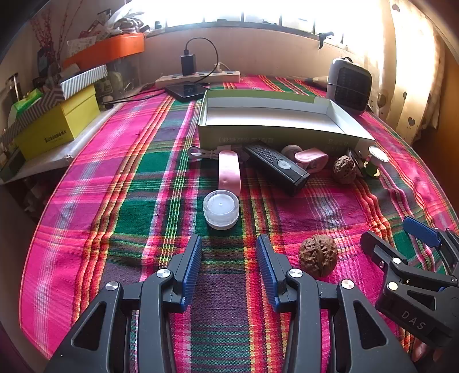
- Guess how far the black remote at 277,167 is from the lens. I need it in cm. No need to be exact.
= 15
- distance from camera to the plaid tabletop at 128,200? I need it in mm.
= 152
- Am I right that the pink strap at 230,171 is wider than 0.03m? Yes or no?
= No
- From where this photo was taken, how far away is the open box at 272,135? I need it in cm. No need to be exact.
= 18
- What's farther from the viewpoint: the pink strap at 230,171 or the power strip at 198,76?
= power strip
